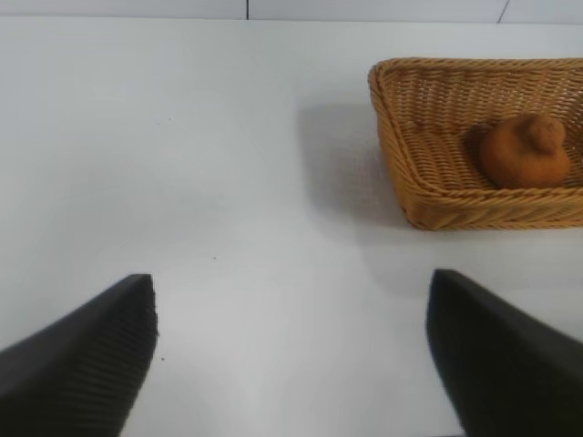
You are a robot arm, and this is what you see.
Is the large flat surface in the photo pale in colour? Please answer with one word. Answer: Yes
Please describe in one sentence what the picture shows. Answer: A brown woven container holding a rounded, orange-brown object rests on a white surface, with two dark gripper fingers visible at the lower corners.
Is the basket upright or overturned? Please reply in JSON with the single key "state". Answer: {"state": "upright"}
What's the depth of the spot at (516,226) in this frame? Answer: 44.7 centimeters
